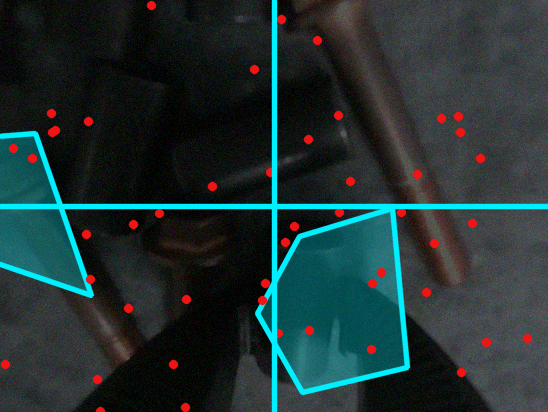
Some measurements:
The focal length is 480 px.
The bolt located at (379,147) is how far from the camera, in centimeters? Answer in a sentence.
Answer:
Its depth is about 11.4 centimetres.
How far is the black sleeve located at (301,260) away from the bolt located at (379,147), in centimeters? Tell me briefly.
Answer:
Around 3.3 centimetres, point to point.
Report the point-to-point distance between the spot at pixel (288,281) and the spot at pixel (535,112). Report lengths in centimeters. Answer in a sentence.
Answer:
I'd say 7.1 centimetres.
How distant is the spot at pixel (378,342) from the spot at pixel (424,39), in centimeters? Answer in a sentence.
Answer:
My estimate is 6.8 centimetres.
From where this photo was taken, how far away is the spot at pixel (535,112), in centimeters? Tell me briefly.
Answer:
Close to 11.3 centimetres.
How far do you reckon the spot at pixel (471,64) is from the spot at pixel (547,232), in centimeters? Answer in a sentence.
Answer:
I get 5.0 centimetres.
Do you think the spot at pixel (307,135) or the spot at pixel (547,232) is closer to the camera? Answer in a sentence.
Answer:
That would be the spot at pixel (307,135).
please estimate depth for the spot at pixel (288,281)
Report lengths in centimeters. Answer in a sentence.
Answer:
The spot at pixel (288,281) sits about 11.5 centimetres away.
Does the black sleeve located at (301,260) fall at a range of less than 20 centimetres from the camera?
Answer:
Yes
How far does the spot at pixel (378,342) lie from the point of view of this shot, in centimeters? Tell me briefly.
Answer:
Somewhere near 10.1 centimetres.
